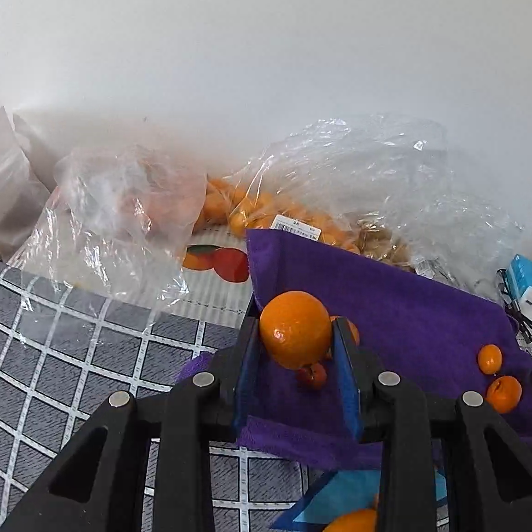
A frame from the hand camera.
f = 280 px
Please report the distance between the lens and the oval orange fruit @ (295, 321). In millimetres, please.
about 107 mm
Does the oval orange fruit @ (295, 321) measure wider than 10 mm across? Write 1 for yes and 0 for no.
1
